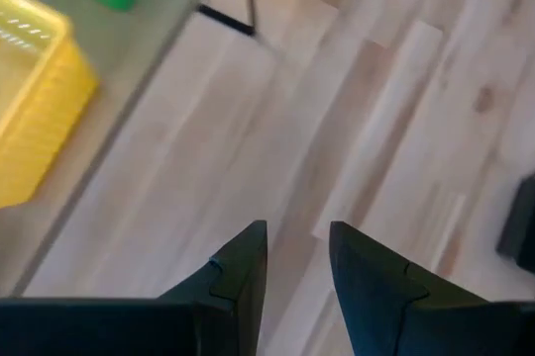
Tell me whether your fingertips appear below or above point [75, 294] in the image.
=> above
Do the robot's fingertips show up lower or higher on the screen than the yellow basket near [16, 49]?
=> lower
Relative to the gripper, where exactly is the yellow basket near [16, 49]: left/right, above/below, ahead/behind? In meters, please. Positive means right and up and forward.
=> -0.18, 0.07, 0.13
